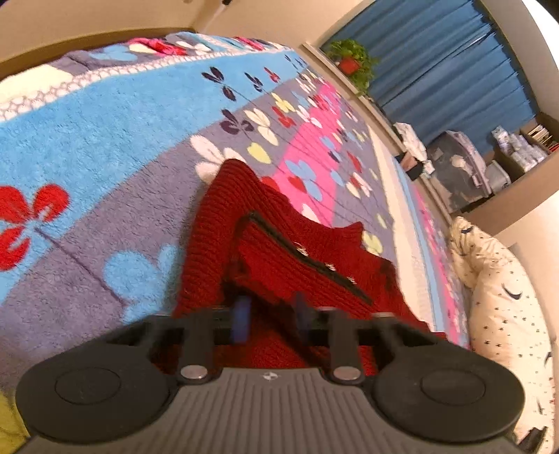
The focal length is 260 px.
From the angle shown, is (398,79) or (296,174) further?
(398,79)

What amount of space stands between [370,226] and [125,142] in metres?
0.44

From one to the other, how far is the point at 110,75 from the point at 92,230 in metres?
0.19

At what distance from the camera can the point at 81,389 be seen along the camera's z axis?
0.04m

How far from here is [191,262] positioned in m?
0.16

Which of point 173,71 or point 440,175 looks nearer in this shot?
point 173,71

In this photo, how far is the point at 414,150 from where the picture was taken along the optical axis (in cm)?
174.2

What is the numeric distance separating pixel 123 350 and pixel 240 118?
0.34 m

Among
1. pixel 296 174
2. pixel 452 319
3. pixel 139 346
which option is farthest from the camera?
pixel 452 319

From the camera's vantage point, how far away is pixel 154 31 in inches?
45.35

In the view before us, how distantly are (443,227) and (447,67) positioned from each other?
158.6 cm

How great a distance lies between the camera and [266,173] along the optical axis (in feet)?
1.05

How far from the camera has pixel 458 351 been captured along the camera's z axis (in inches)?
2.33

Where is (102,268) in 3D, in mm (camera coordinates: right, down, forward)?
(-105, 21, 136)

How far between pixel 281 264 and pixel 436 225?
150.8cm

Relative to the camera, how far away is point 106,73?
0.645ft

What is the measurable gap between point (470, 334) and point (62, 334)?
134.4 cm

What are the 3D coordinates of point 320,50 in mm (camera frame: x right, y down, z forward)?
(362, -1406, 1609)

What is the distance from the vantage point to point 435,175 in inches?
74.73

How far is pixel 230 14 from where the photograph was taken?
4.256 ft

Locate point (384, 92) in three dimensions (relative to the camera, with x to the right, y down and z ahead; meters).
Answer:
(1.035, -1.313, 2.008)

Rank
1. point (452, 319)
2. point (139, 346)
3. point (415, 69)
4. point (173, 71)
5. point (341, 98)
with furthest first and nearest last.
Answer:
point (415, 69), point (341, 98), point (452, 319), point (173, 71), point (139, 346)
